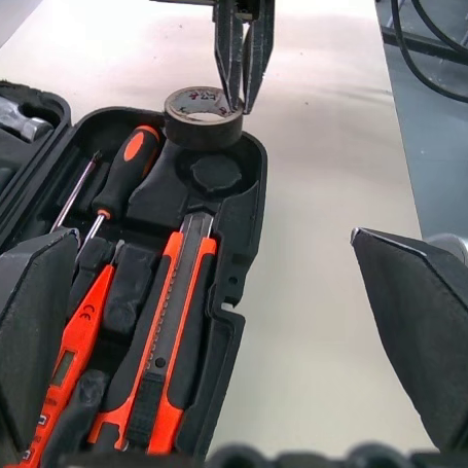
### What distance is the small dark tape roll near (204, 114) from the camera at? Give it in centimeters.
27.8

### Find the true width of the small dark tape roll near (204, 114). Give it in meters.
0.050

